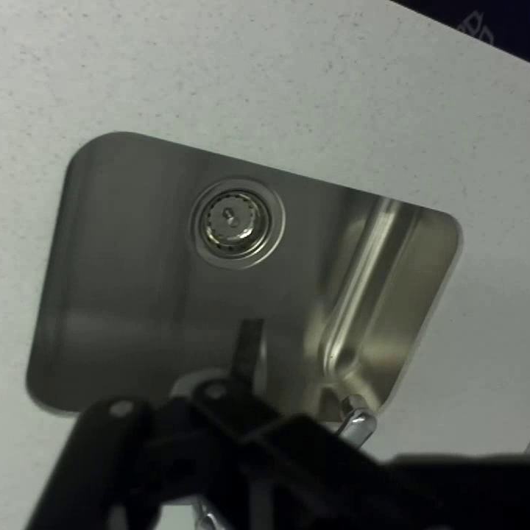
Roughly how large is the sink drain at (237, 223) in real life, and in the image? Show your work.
Real size ≈ 11.0 cm
Opposite edges: (232, 268), (243, 178)
Size in pixels = √((243 − 232)² + (268 − 178)²) = 91 px
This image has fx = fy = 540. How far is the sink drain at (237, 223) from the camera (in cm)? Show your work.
Depth = focal length × real size ÷ size in pixels = 540 × 11.0 ÷ 91 = 65.3 cm
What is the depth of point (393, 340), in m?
0.669
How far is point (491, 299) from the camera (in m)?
0.596
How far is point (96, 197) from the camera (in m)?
0.564
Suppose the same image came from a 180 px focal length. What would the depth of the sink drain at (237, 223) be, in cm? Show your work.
Depth = focal length × real size ÷ size in pixels = 180 × 11.0 ÷ 91 = 21.8 cm
